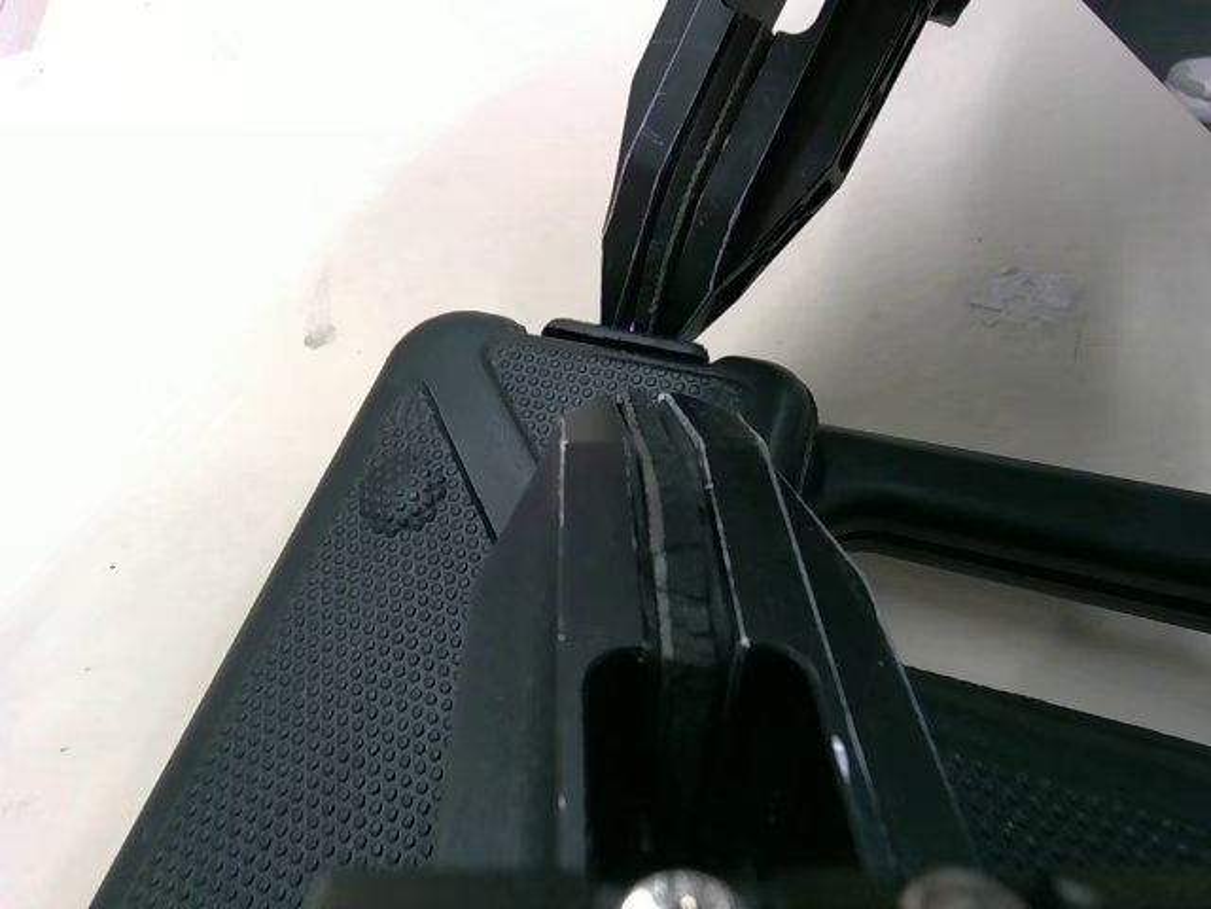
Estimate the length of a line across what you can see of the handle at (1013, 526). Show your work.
Actual size: about 1.8 cm
Edges: (1003, 580), (1026, 462)
Size in pixels = sqrt((1026 - 1003)^2 + (580 - 462)^2) = 120 px
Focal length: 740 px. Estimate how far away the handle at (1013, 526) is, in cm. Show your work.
Depth = focal length * actual size / size in pixels = 740 * 1.8 / 120 = 11.1 cm
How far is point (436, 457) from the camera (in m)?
0.11
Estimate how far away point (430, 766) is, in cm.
8.5
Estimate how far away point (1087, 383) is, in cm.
13.5
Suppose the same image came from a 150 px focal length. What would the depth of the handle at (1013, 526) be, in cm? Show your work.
Depth = focal length * actual size / size in pixels = 150 * 1.8 / 120 = 2.2 cm
